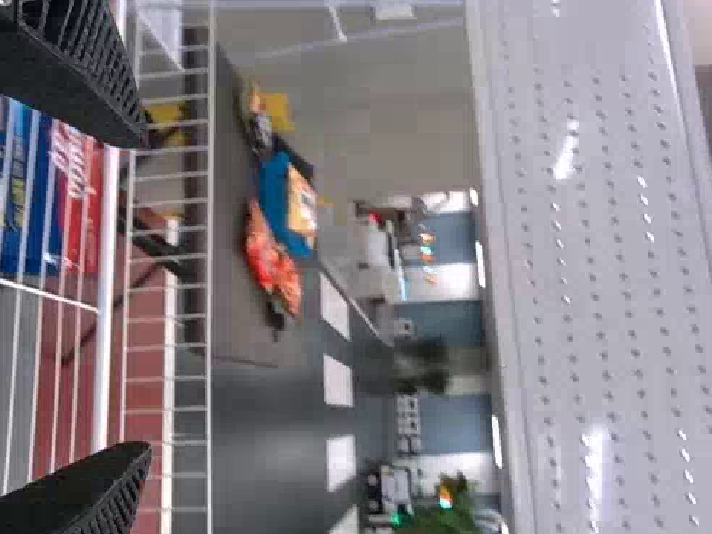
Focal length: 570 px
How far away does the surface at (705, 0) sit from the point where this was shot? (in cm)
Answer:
163.2cm
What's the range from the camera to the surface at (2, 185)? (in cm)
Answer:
46.5cm
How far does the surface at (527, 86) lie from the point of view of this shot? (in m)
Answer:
0.501m
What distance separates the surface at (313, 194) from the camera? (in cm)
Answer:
179.4cm
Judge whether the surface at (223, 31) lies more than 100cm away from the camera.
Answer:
Yep
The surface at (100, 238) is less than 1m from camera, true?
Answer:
Yep
